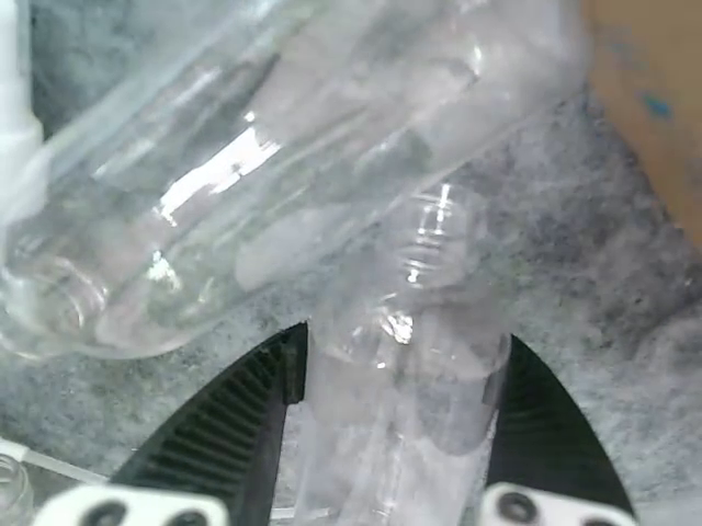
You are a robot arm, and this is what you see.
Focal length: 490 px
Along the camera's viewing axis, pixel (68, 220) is eleven centimetres out.
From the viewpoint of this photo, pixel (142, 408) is fourteen centimetres away.
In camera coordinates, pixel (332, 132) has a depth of ten centimetres.
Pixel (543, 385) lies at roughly eleven centimetres from the camera.
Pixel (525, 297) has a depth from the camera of twelve centimetres.
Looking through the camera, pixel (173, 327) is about twelve centimetres away.
